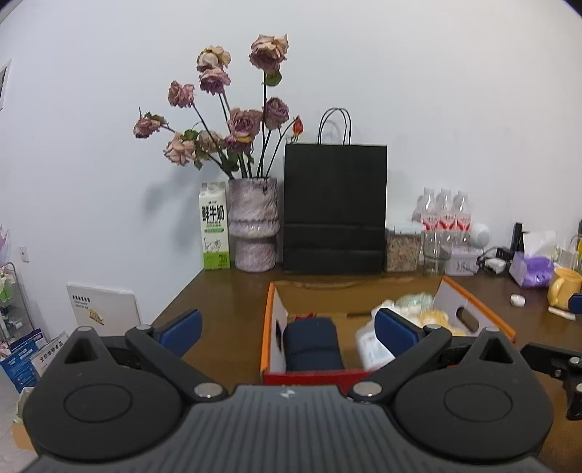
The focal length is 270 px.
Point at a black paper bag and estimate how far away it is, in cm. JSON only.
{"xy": [335, 207], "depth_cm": 65.7}
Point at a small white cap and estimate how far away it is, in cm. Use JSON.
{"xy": [517, 299], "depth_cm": 45.4}
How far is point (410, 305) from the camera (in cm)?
40.6
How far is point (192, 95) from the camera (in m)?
0.53
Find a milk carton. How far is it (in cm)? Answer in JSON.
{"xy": [215, 227], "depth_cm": 70.4}
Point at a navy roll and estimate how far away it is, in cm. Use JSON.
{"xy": [313, 342], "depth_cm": 33.3}
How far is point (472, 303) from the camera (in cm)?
36.4
